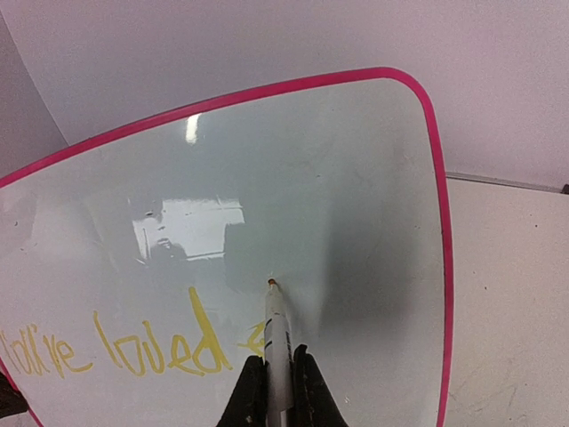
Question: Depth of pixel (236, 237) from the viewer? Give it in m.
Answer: 0.144

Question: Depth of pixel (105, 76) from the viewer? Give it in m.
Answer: 0.495

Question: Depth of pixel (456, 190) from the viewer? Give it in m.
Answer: 0.402

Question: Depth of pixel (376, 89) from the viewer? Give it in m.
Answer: 0.127

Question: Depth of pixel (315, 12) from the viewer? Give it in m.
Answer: 0.334

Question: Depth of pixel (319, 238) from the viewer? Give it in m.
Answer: 0.145

